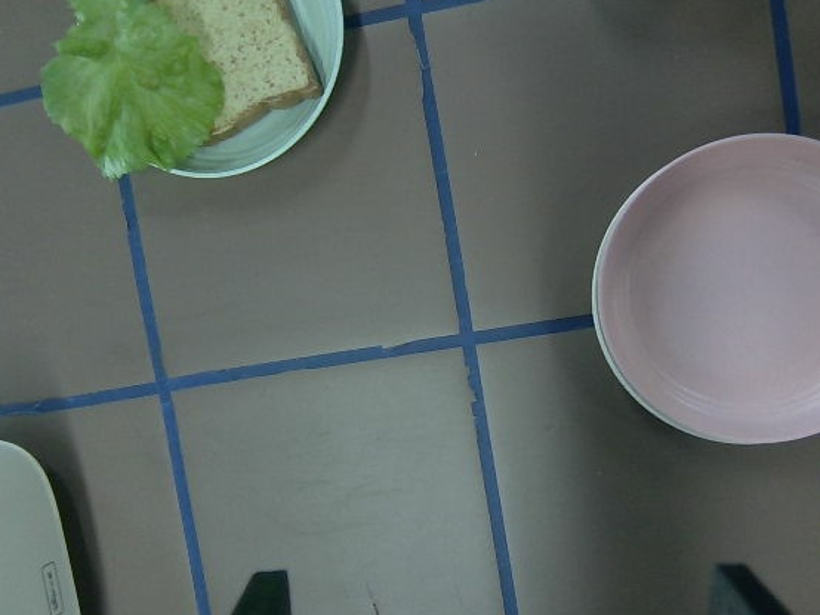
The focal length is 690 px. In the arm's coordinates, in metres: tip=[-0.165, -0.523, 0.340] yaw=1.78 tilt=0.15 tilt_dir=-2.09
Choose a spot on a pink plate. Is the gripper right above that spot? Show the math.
Pink plate: pixel (752, 277)
Spot straight below the gripper: (514, 405)
Offset right in the picture ~ 0.165 m
Offset up in the picture ~ 0.090 m
Picture right, in the arm's axes = (cos(yaw), sin(yaw)) = (cos(1.78), sin(1.78)) = (-0.208, 0.978)
Picture up, in the arm's axes = (-sin(yaw), cos(yaw)) = (-0.978, -0.208)
Move = offset right * picture right + offset up * picture up = 0.165 * (-0.208, 0.978) + 0.090 * (-0.978, -0.208) = (-0.122, 0.143) m
New position = tip + move = (-0.165, -0.523) + (-0.122, 0.143) = (-0.287, -0.380) m
Distance to move = sqrt((-0.122)**2 + 0.143**2) = 0.188 m
Lined up (within 0.02 m)? 0.188 >= 0.02, so no
